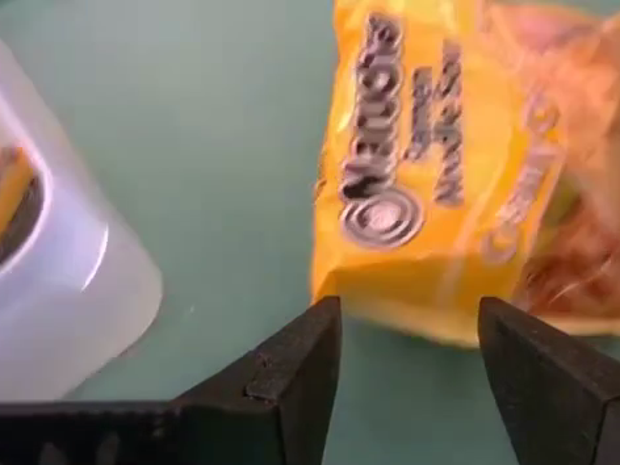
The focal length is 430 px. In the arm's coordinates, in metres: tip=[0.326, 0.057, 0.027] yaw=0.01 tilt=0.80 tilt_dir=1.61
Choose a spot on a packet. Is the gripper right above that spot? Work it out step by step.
Packet: pixel (501, 172)
Where the gripper would land: (412, 315)
Gap right in the picture ~ 0.023 m
Gap up in the picture ~ 0.032 m
Picture right, in the arm's axes = (cos(yaw), sin(yaw)) = (cos(0.01), sin(0.01)) = (1.000, 0.010)
Picture up, in the arm's axes = (-sin(yaw), cos(yaw)) = (-0.010, 1.000)
Move = gap right * picture right + gap up * picture up = 0.023 * (1.000, 0.010) + 0.032 * (-0.010, 1.000) = (0.023, 0.032) m
Target = tip + move = (0.326, 0.057) + (0.023, 0.032) = (0.349, 0.089) m
Length of the move = sqrt(0.023**2 + 0.032**2) = 0.039 m
Lined up (within 0.02 m)? 0.039 >= 0.02, so no
